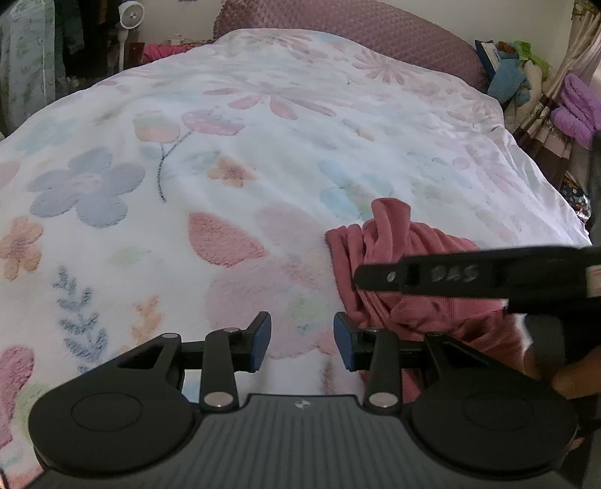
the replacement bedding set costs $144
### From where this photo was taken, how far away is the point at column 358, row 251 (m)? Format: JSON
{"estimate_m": 0.256}

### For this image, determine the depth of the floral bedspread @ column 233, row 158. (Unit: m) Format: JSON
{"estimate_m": 0.370}

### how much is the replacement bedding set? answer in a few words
$144

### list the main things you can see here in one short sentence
there's a bed with a white floral cover, a crumpled pink garment, a pink quilted headboard, a curtain, a black gripper and part of another black device by a hand.

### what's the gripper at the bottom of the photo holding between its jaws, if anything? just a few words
nothing at all

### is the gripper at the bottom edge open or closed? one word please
open

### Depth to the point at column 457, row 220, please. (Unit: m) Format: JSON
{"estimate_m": 0.405}

